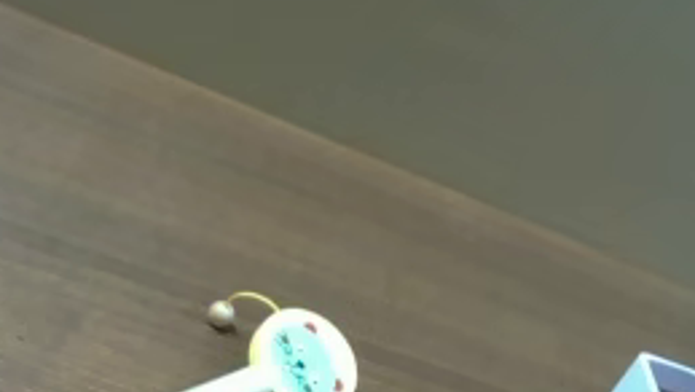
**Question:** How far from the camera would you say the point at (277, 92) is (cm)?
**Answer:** Approximately 61.1 centimetres.

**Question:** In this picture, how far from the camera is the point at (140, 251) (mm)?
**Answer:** Approximately 420 millimetres.

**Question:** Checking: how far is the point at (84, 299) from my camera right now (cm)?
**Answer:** Approximately 37.3 centimetres.

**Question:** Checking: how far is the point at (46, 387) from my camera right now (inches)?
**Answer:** Approximately 12.7 inches.

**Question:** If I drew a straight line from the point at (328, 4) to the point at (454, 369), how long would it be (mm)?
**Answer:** Approximately 265 millimetres.

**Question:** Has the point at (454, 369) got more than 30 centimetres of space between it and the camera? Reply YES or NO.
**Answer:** YES.

